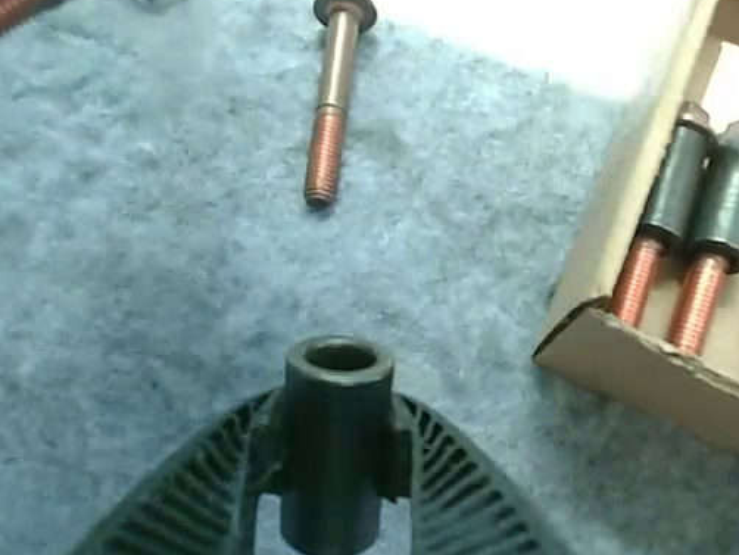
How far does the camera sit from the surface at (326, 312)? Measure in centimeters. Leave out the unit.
18.4
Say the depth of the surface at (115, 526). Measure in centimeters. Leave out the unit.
8.6
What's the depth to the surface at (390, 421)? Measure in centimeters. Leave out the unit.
11.7
